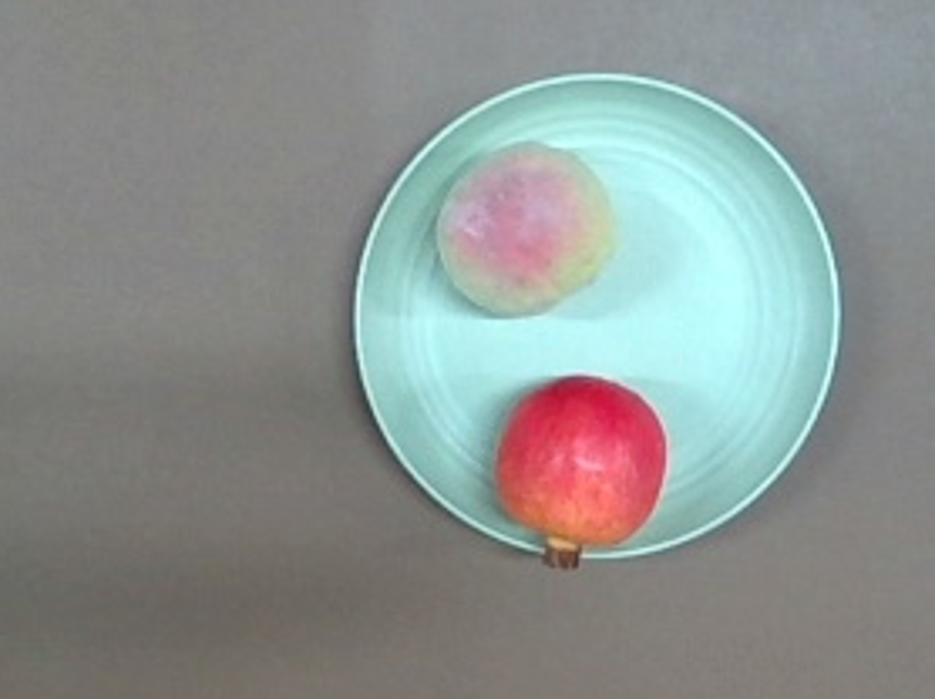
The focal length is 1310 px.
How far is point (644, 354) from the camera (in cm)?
62.2
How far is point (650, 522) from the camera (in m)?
0.63
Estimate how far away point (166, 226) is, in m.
0.62
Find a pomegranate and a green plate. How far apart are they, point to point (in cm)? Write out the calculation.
Pomegranate: pixel (583, 448), depth ≈ 56.5 cm
Green plate: pixel (711, 314), depth ≈ 61.7 cm
Difference across the image ≈ 8.9 cm
Depth difference = 61.7 − 56.5 = 5.2 cm
Total distance = √(difference across the image² + depth difference²) = √(8.9² + 5.2²) = 10.3 cm
